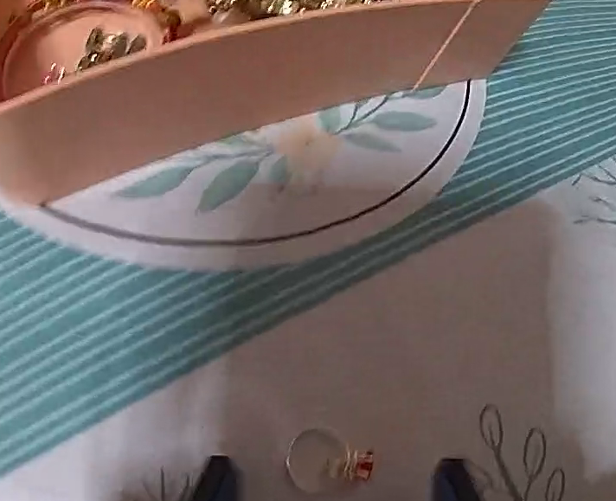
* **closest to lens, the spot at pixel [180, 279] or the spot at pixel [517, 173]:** spot at pixel [180, 279]
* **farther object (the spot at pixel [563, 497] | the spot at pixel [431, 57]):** spot at pixel [431, 57]
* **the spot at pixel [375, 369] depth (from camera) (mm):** 139
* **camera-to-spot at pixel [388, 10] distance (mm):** 129
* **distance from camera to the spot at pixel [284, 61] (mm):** 133
